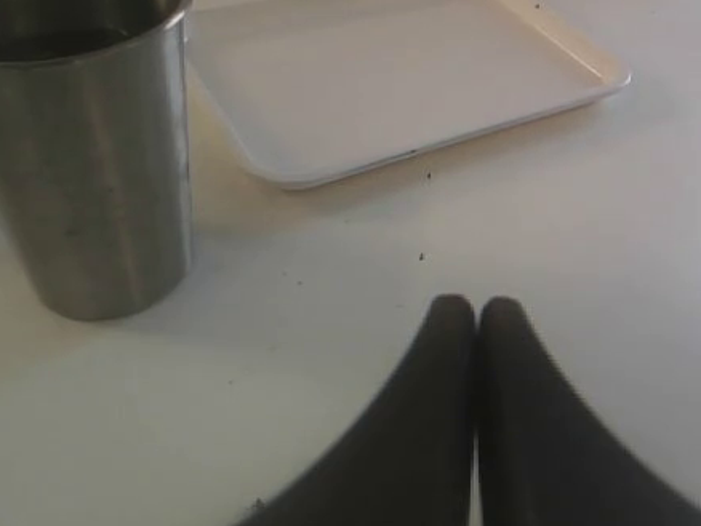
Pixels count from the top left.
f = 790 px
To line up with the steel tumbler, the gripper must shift left.
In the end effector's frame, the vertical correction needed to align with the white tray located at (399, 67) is 4 cm down.
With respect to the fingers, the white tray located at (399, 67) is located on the left.
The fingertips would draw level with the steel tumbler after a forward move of 13 cm.
